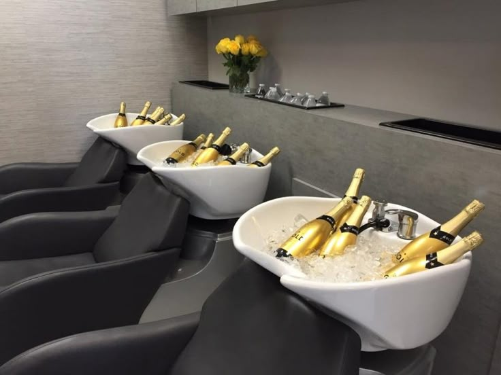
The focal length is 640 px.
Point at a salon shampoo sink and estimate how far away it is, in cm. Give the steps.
Pixel: (361, 301)
Edge pixels: (237, 221), (449, 321)
Size in the image = sqrt((449 - 237)**2 + (321 - 221)**2) = 234 px
Physical size ~ 54.8 cm
Depth = focal length * physical size / size in the image = 640 * 54.8 / 234 = 149.9 cm
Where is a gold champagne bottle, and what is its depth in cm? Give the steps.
Pixel: (436, 257)
Edge pixels: (384, 277), (482, 239)
Size in the image = sqrt((482 - 384)**2 + (277 - 239)**2) = 105 px
Physical size ~ 25.5 cm
Depth = focal length * physical size / size in the image = 640 * 25.5 / 105 = 155.4 cm
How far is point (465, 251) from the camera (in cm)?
153.4
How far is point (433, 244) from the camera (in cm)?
163.1
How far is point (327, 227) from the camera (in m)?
1.789
